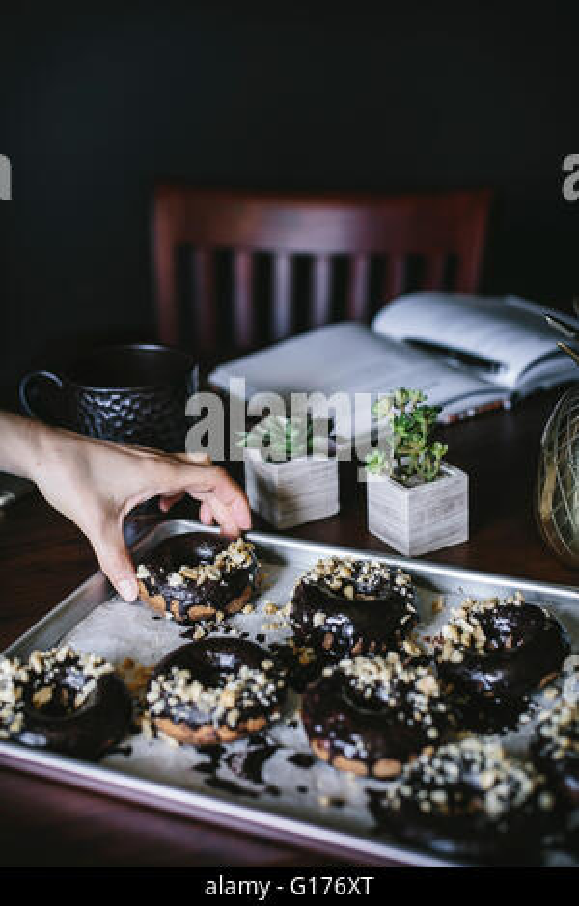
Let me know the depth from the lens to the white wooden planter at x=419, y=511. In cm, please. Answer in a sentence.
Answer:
The range from the camera to the white wooden planter at x=419, y=511 is 96.5 centimeters.
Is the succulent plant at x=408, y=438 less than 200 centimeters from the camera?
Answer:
yes
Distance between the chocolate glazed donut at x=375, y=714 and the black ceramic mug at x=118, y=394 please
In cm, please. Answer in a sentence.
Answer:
The segment joining the chocolate glazed donut at x=375, y=714 and the black ceramic mug at x=118, y=394 has a length of 31.6 centimeters.
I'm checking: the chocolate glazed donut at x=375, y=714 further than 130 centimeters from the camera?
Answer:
no
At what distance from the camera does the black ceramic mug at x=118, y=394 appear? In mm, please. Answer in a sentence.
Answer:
The camera is separated from the black ceramic mug at x=118, y=394 by 1000 millimeters.
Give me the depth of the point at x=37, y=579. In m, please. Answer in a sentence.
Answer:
In this image, the depth of the point at x=37, y=579 is roughly 0.962 meters.
